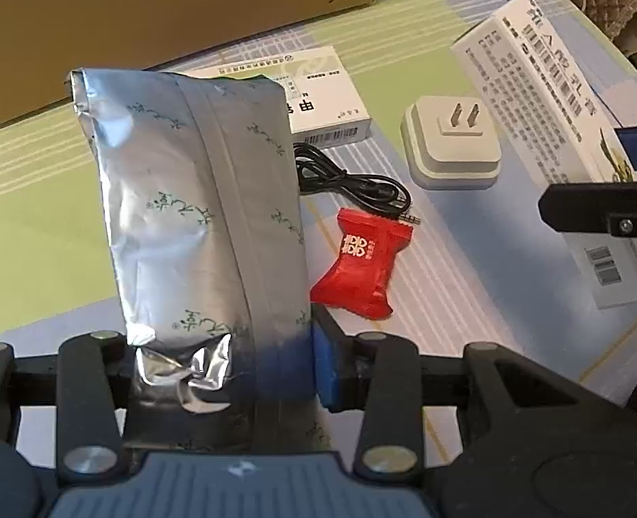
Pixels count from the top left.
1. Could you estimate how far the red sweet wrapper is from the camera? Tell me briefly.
The depth at the red sweet wrapper is 28.4 cm.
